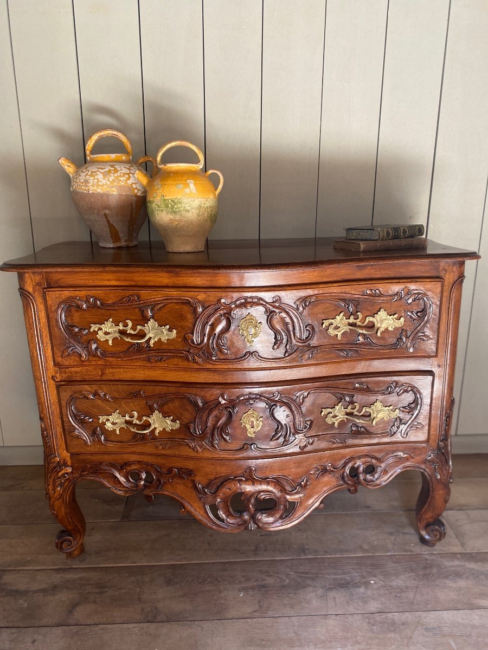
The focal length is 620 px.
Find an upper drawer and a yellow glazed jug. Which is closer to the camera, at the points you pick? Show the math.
Upper drawer: pixel (244, 325), depth ≈ 153.6 cm
Yellow glazed jug: pixel (110, 192), depth ≈ 169.7 cm
Compare the depths: 153.6 < 169.7
Answer: upper drawer
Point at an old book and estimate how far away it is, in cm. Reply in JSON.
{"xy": [380, 244], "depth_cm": 165.1}
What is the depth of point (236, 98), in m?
1.953
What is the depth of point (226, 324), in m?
1.543
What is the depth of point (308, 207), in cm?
205.8
